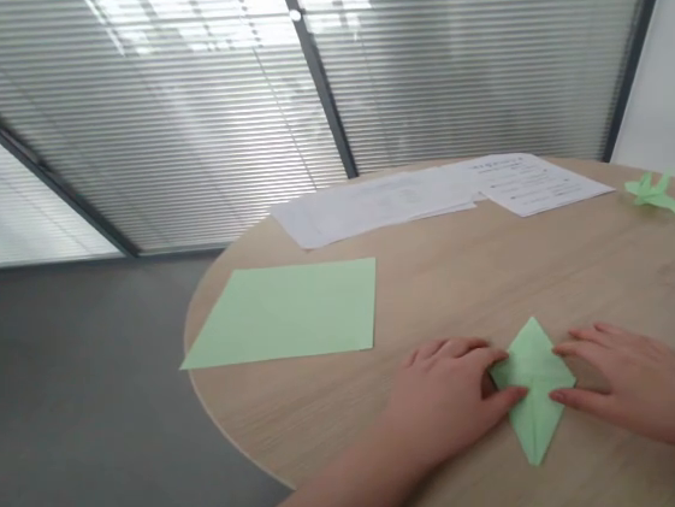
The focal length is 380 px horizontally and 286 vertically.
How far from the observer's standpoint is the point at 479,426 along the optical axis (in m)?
0.274

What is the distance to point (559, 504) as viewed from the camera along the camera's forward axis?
0.229 m

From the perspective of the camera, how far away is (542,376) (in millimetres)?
318

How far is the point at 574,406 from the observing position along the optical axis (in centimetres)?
27.1

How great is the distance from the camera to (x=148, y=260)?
2406 mm

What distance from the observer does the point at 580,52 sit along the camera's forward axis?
1.236 m

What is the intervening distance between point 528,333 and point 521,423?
12.1cm

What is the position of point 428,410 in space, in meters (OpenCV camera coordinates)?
(0.067, 0.158, 0.277)

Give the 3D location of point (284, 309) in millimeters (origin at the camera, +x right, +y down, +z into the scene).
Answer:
(-59, 90, 500)

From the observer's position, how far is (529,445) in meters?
0.267

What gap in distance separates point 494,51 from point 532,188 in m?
1.143

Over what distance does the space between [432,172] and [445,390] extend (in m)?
0.632

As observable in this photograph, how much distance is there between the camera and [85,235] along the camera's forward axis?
2133 mm

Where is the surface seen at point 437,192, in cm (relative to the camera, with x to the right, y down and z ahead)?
(18.3, -15.0, 70.2)

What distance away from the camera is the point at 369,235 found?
0.624 metres

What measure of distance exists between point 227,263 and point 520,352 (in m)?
0.433
